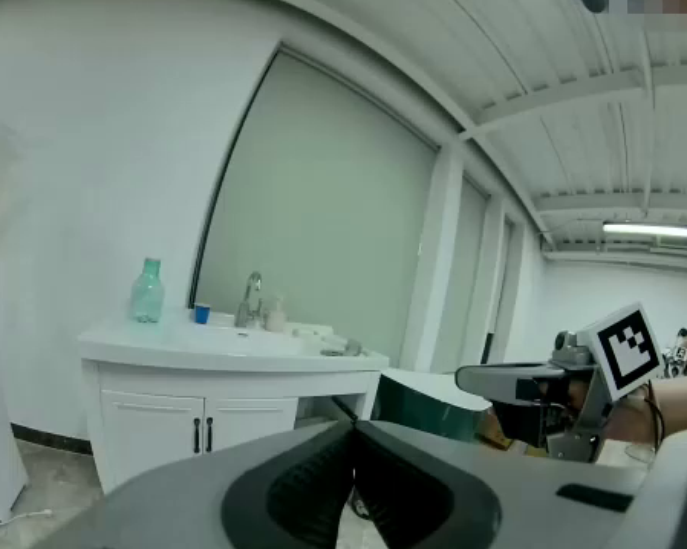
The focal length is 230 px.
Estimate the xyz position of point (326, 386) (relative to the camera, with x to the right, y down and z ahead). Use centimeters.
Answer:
(-6.1, 39.0, 74.4)

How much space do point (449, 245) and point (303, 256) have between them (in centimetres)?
123.9

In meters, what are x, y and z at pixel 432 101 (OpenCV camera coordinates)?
(0.742, -1.523, 1.725)

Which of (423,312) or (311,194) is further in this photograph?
(423,312)

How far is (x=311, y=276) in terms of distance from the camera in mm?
1380

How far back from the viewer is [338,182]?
1479 mm

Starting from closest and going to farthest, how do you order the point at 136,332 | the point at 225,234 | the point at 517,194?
the point at 136,332 → the point at 225,234 → the point at 517,194

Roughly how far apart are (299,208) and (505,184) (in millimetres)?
2586

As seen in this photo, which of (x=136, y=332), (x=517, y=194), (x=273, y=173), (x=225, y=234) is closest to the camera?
(x=136, y=332)

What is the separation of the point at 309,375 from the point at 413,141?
2.028m

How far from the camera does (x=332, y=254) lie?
1.456 m

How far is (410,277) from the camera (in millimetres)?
1840

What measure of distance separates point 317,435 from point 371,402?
0.902 meters

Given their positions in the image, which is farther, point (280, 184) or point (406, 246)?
point (406, 246)

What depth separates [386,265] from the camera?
5.563ft

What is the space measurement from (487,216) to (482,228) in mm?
177

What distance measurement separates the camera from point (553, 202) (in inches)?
97.60

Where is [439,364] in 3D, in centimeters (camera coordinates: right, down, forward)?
(97.6, 89.5, 208.8)

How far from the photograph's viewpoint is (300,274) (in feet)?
4.412

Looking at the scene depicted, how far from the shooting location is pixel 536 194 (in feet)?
8.449

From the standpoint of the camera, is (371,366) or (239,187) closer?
(371,366)

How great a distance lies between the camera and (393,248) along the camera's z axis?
173.2 centimetres

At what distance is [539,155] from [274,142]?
103.73 inches
